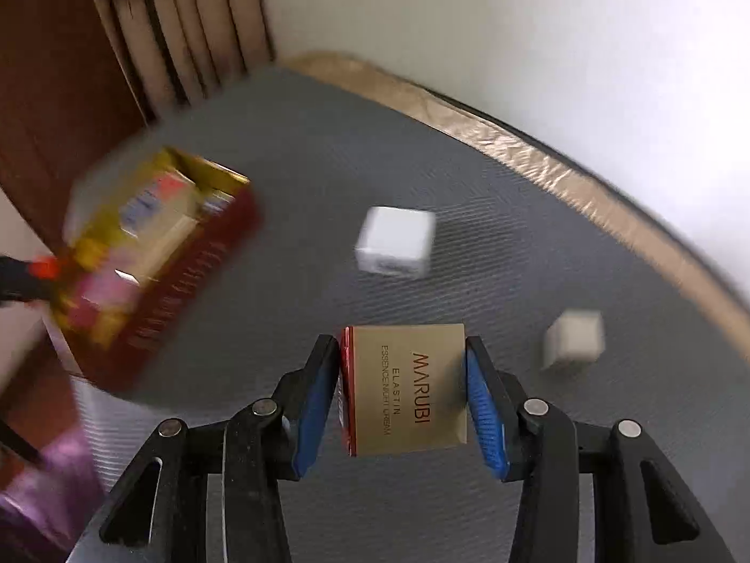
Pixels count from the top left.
For someone opposite the camera, to bring the small white cube at (573,338) closer to the white charger, should I say move it to your right or left?
right
Pushing the small white cube at (573,338) over toward the white charger: left or right, camera view?
left
If the photo is revealed on screen with an upward wipe, which of the small white cube at (573,338) or the white charger shows up first?
the small white cube
